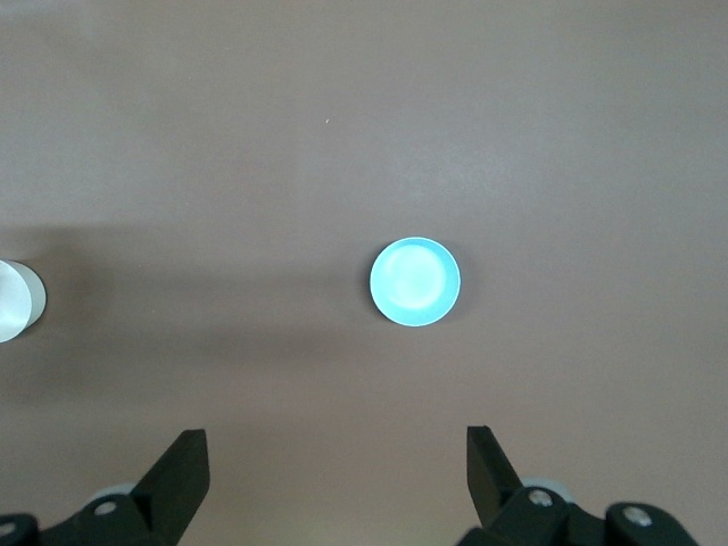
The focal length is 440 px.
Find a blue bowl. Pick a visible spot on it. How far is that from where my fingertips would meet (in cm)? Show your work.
Where the fingertips would meet: at (337, 435), depth ≈ 16.4 cm
Blue bowl: at (414, 282), depth ≈ 62.2 cm
Forward = object depth - fingertip depth = 62.2 - 16.4 = 45.8 cm
Right of the fingertips ≈ 7.8 cm
Down from the fingertips ≈ -4.9 cm
Distance = sqrt(forward^2 + right^2 + down^2) = sqrt(45.8^2 + 7.8^2 + (-4.9)^2) = 46.7 cm
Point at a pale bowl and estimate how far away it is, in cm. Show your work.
Position in the image: (14, 300)
Opposite edges: (23, 264), (23, 331)
Span in the image = 331 - 264 = 67 px
Real span ≈ 9.3 cm
Depth = focal length * real span / span in the image = 440 * 9.3 / 67 = 61.1 cm
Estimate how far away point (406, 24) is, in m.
0.58
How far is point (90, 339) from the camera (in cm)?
65.4
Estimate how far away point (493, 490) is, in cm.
11.7
